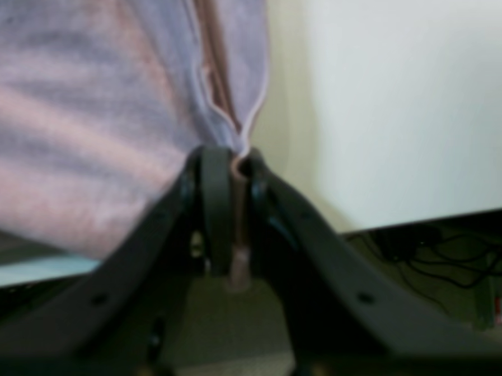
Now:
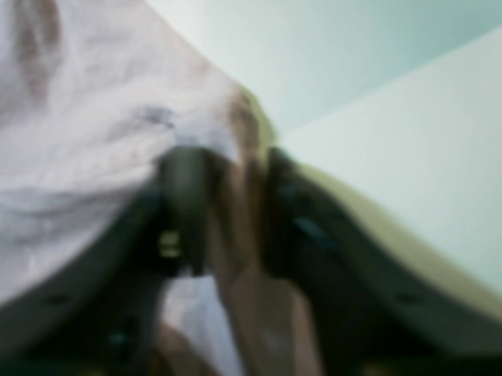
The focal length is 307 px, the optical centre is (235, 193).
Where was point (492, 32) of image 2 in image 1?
out of view
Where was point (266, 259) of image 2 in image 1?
moved
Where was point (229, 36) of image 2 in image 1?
out of view
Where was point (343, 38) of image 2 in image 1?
out of view
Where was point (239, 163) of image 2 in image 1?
moved
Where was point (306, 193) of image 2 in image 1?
on the gripper
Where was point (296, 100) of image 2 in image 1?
out of view
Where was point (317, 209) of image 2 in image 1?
on the gripper
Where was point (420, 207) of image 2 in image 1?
out of view
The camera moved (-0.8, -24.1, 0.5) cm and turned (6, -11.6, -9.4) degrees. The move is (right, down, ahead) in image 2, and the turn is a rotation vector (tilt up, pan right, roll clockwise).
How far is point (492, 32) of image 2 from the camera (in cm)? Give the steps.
Match in image 1: out of view, so can't triangulate
Estimated depth: about 10.9 cm
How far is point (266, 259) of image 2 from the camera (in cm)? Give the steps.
Match in image 1: it moved, so can't triangulate
Estimated depth: about 10.6 cm
